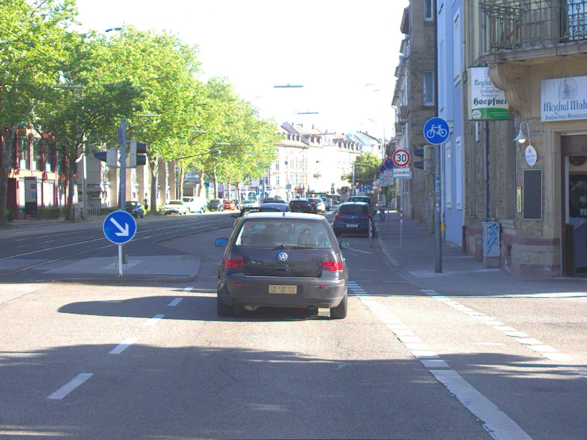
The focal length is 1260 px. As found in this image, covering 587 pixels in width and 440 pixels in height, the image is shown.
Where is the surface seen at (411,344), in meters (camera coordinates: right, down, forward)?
(1.32, 1.37, 13.98)

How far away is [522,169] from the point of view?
27.7m

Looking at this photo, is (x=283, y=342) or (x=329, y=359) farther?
(x=283, y=342)

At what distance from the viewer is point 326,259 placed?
1544cm

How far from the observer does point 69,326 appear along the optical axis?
1498 centimetres

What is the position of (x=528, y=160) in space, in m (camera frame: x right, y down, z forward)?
(4.77, -1.21, 25.48)

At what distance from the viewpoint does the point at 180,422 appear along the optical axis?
8700 mm

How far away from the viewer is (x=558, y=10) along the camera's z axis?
23995mm

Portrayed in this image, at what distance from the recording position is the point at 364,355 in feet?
42.3

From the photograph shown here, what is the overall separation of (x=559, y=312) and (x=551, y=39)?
7.90 m

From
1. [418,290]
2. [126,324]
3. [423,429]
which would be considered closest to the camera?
[423,429]

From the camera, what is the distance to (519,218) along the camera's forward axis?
91.1ft

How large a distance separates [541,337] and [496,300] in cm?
593

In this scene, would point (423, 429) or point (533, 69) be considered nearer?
point (423, 429)

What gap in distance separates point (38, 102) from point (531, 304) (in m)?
59.7

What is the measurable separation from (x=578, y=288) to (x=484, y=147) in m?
12.9

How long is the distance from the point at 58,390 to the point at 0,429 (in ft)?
5.49

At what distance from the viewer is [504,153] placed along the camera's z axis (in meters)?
30.7

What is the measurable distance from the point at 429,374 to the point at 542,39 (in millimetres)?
14132

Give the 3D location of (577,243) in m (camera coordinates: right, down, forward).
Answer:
(5.51, 0.45, 24.31)

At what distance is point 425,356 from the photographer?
12.7 meters

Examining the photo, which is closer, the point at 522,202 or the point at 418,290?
the point at 418,290

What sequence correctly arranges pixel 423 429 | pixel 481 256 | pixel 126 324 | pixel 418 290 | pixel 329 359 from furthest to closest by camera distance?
pixel 481 256 → pixel 418 290 → pixel 126 324 → pixel 329 359 → pixel 423 429
